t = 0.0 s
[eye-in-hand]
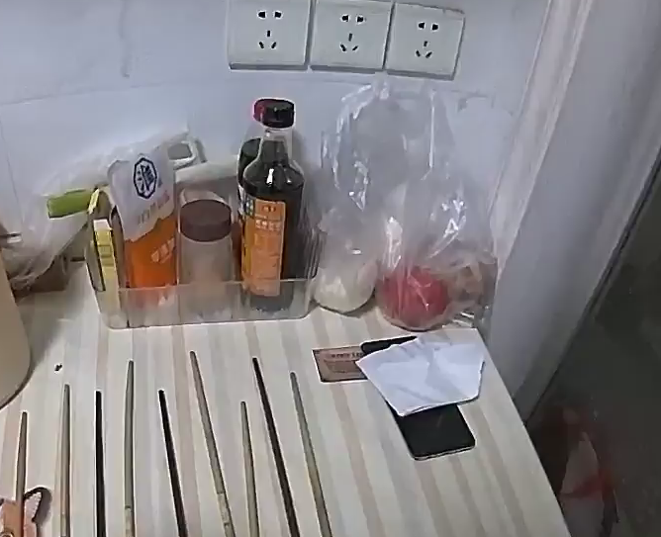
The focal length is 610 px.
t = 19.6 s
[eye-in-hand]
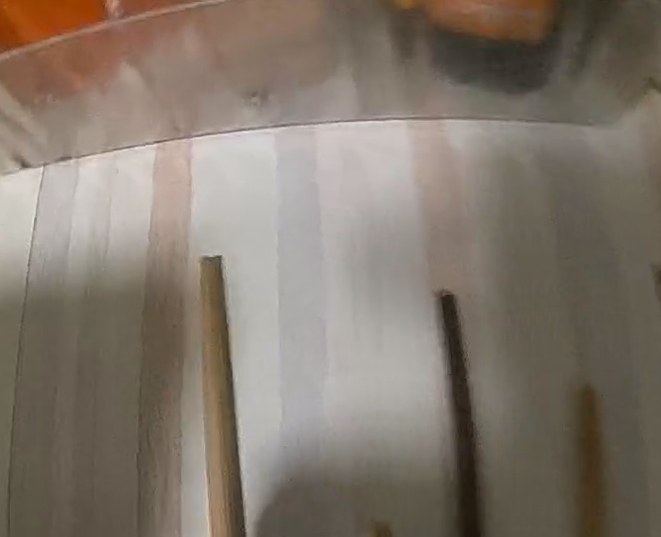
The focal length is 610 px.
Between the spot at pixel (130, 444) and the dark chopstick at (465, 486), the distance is 9 cm.
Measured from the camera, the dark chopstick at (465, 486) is 15 cm away.
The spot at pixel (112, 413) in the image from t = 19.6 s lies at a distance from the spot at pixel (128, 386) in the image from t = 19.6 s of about 1 cm.
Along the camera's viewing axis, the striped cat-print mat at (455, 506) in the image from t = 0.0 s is 53 cm out.
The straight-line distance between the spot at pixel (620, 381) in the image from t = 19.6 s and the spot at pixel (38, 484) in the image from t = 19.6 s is 17 cm.
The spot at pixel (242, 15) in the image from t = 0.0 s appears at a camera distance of 62 cm.
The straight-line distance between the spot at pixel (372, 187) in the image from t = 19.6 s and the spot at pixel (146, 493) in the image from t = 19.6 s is 11 cm.
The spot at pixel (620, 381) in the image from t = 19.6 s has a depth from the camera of 15 cm.
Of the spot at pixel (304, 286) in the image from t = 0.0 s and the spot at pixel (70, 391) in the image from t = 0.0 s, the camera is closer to the spot at pixel (70, 391) in the image from t = 0.0 s.
